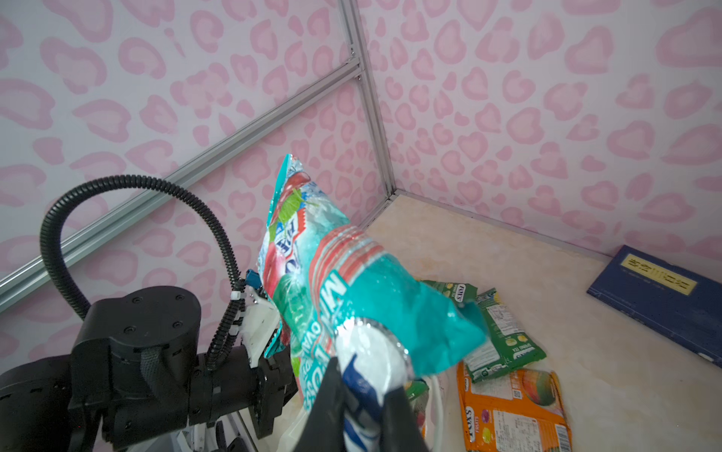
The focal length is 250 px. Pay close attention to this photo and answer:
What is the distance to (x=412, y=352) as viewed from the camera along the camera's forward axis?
7.5cm

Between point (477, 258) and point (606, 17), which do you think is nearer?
point (606, 17)

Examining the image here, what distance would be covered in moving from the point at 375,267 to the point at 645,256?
0.685 metres

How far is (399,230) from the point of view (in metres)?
0.761

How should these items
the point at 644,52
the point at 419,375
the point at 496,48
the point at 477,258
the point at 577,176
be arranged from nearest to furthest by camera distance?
the point at 419,375
the point at 644,52
the point at 496,48
the point at 577,176
the point at 477,258

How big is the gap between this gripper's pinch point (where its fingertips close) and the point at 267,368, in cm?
18.7

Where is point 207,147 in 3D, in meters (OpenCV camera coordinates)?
(-0.305, -0.151, 0.510)

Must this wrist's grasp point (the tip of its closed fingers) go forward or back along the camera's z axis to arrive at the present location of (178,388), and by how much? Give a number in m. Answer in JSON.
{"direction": "forward", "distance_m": 0.104}

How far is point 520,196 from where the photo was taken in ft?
2.019

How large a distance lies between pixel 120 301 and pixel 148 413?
86 mm

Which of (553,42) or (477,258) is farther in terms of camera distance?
(477,258)

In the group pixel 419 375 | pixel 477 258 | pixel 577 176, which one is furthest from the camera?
pixel 477 258

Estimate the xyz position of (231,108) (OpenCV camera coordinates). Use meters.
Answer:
(-0.261, -0.228, 0.518)

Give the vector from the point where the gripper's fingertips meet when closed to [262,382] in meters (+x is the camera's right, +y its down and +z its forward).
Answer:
(-0.090, 0.087, 0.144)

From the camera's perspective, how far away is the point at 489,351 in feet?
1.482

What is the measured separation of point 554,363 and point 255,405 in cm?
48.9

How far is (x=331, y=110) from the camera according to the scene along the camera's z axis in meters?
0.683

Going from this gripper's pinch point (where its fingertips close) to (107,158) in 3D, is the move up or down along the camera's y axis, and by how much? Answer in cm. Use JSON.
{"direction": "up", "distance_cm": 15.6}

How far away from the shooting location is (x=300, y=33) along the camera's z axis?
564 mm

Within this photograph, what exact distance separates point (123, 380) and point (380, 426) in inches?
8.11

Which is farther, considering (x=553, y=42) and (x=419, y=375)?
(x=553, y=42)

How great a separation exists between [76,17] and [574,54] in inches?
29.41

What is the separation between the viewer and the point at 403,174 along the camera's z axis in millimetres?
860

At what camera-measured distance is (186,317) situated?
0.194m

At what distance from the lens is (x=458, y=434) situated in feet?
1.364

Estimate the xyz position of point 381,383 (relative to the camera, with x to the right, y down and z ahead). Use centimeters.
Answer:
(0.6, 4.1, 7.1)

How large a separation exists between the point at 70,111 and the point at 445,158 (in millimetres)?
745
